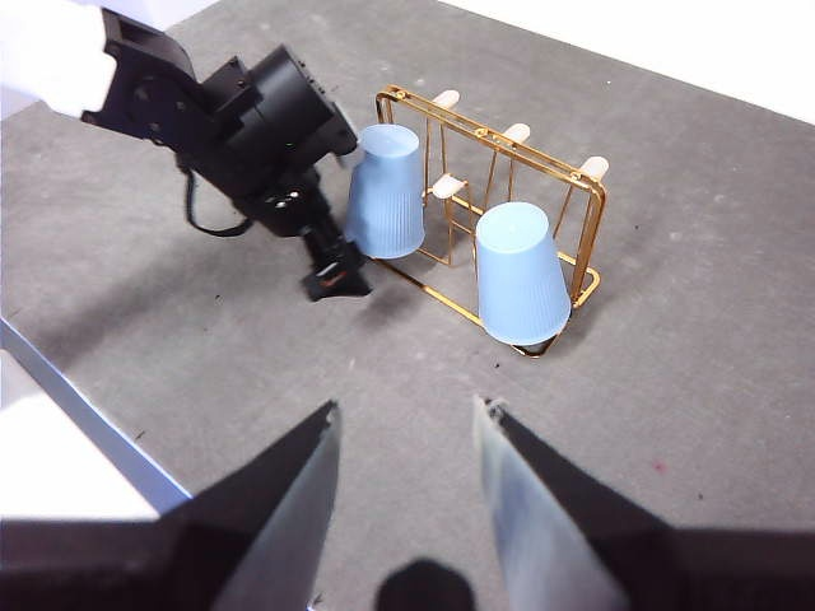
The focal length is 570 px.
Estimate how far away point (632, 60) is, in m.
0.800
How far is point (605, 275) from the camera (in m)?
0.591
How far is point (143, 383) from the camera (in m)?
0.540
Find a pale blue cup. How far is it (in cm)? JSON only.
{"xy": [525, 306], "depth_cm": 46.5}
